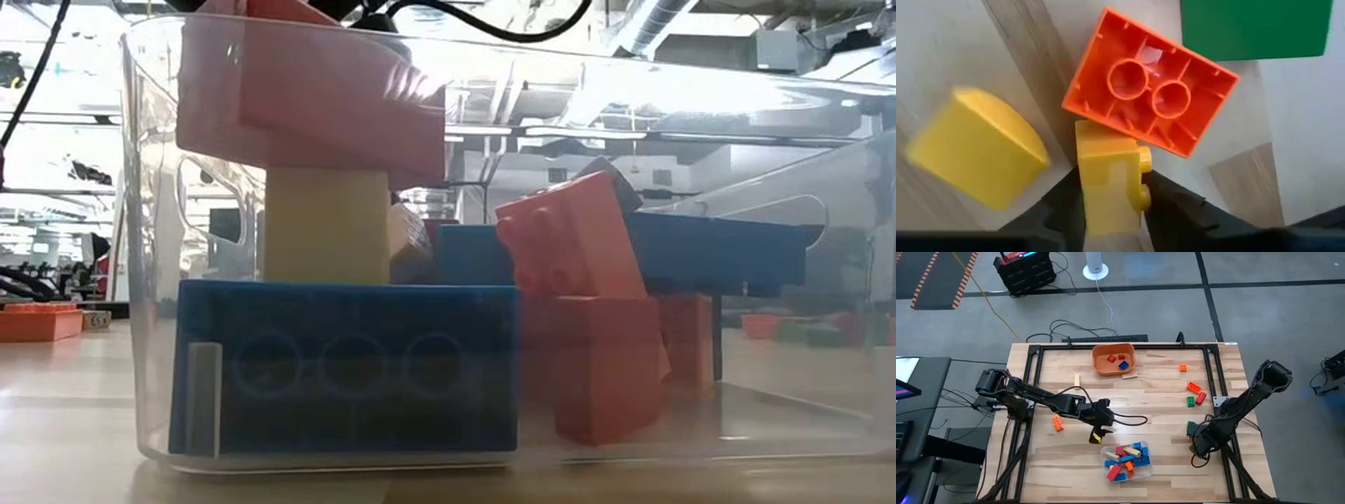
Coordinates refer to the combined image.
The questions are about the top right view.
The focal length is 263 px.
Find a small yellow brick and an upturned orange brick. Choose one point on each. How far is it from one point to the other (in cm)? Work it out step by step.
Small yellow brick: at (1107, 179), depth ≈ 8.7 cm
Upturned orange brick: at (1149, 83), depth ≈ 8.6 cm
Offset in the image plane ≈ 3.5 cm
Depth offset = 8.7 − 8.6 = 0.1 cm
Straight-line distance = √(offset in the image plane² + depth offset²) = √(3.5² + 0.1²) = 3.5 cm
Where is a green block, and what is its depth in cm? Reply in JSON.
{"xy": [1252, 19], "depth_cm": 8.4}
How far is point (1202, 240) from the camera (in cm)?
6.2
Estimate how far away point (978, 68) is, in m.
0.098
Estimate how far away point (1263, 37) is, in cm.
8.4
